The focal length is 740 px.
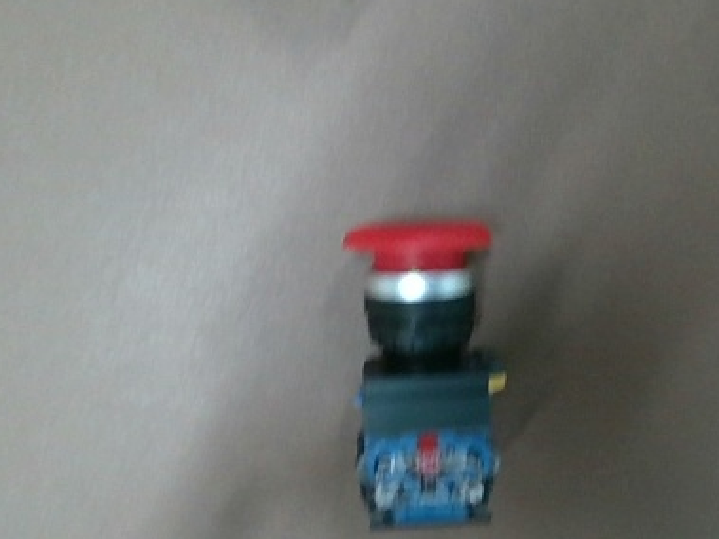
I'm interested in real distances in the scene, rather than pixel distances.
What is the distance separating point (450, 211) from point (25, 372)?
129 mm

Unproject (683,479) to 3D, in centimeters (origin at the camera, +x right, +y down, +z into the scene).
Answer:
(9.7, 6.3, 21.1)

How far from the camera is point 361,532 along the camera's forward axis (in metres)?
0.213

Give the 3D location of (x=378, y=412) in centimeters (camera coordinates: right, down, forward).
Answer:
(0.5, 3.6, 18.5)

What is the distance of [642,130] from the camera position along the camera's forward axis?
209 millimetres

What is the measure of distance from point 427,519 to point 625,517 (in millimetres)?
68

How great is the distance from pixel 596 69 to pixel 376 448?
0.123 metres

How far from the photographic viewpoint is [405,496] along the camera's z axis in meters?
0.185

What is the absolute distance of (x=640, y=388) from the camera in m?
0.211

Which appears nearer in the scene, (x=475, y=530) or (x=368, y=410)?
(x=368, y=410)

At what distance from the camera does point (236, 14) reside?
0.210 m

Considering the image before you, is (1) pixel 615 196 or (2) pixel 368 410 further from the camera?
(1) pixel 615 196

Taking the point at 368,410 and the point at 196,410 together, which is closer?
the point at 368,410

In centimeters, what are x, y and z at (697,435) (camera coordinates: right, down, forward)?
(10.1, 5.0, 21.1)

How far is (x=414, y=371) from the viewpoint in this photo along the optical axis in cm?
18.6

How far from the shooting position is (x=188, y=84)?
210mm

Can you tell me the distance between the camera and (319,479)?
213 millimetres

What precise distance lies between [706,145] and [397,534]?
0.477 feet

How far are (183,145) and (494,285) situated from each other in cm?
9.6

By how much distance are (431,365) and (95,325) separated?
9.6 centimetres

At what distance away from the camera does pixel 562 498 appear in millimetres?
212
